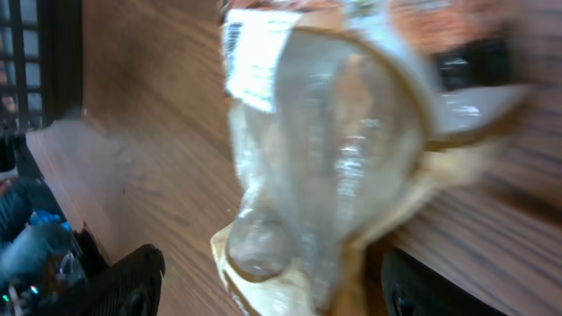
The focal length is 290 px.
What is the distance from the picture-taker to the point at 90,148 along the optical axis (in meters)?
0.40

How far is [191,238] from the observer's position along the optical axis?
255 millimetres

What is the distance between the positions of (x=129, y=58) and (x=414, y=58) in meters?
0.29

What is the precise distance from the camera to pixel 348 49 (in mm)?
86

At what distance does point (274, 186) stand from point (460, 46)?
0.08m

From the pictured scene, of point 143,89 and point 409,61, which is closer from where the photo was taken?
point 409,61

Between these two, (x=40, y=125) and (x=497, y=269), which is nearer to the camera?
(x=497, y=269)

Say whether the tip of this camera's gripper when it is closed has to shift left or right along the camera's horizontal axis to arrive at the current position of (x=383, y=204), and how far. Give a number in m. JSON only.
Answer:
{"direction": "right", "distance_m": 0.035}

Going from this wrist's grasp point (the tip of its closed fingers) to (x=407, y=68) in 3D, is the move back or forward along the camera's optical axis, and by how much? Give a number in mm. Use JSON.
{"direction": "back", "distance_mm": 17}

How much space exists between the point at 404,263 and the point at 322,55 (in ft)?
0.22

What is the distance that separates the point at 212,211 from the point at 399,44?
0.19 m

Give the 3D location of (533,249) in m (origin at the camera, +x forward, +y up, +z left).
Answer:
(0.104, -0.034, -0.094)

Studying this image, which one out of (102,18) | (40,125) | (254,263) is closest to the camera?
(254,263)

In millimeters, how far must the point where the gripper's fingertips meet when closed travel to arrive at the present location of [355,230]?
29

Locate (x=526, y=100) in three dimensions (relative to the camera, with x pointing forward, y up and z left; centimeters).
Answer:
(10.0, 2.0, -8.8)

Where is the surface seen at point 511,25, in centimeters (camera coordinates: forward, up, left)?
(10.1, 4.6, -8.3)

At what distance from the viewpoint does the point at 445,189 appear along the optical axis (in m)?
0.12

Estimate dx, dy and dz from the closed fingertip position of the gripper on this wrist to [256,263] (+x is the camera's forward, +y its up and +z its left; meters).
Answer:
(0.035, -0.014, 0.010)

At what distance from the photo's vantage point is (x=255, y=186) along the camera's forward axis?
12.9cm

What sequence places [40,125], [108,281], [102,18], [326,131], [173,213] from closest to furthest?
[108,281], [326,131], [173,213], [102,18], [40,125]

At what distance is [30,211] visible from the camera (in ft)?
5.81

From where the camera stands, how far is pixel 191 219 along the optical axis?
0.822 ft

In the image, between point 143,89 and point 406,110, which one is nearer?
point 406,110

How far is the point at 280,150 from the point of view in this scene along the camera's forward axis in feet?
0.37

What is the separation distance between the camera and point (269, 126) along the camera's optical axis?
4.51 inches

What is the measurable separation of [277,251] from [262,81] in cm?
7.1

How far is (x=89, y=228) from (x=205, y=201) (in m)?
0.33
